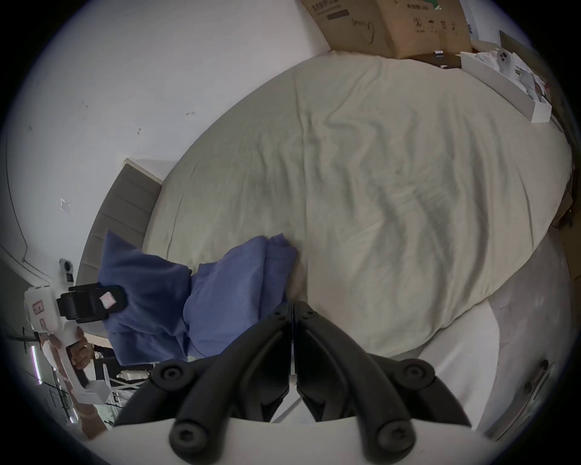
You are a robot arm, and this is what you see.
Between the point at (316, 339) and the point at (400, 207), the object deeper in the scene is the point at (400, 207).
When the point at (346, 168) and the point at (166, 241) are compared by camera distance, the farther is the point at (166, 241).
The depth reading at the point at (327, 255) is 198 mm.
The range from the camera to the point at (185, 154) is 935 mm.
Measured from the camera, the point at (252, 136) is 430 mm away.
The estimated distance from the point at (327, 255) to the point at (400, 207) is 104 mm.
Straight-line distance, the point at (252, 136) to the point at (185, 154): 822 mm.
